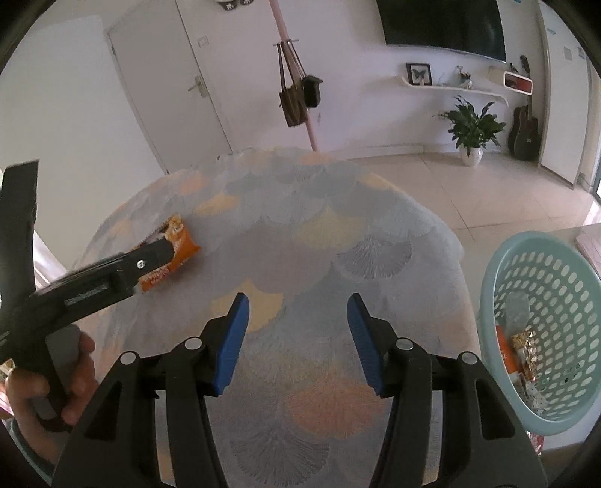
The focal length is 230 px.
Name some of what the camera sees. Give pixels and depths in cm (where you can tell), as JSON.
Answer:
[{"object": "potted plant", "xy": [471, 130], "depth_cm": 110.2}, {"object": "guitar", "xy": [524, 131]}, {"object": "light blue perforated basket", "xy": [541, 327]}, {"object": "white door", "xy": [169, 86], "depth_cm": 133.6}, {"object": "tiled floor", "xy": [470, 188], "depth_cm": 119.2}]

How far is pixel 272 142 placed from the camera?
1.695 m

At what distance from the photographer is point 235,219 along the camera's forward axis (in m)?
0.228

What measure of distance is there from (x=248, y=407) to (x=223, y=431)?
23mm

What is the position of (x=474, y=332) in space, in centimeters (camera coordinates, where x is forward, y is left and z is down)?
(10.7, -11.0, 5.5)

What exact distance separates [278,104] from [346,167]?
1550 millimetres

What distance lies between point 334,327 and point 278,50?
1.497m

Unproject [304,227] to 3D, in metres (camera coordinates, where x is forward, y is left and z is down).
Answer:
(0.196, -0.004, -0.015)

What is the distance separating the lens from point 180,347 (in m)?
0.072

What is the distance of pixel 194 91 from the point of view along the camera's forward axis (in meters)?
1.382

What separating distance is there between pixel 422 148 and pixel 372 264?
186.7 cm

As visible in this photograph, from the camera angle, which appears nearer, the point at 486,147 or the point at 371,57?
the point at 371,57

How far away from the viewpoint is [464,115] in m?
1.103

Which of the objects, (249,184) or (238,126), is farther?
(238,126)

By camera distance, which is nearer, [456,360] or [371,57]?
[456,360]

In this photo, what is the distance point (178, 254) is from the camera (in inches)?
7.61

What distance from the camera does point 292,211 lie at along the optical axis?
213 millimetres

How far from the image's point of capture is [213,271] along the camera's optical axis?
18.6 cm
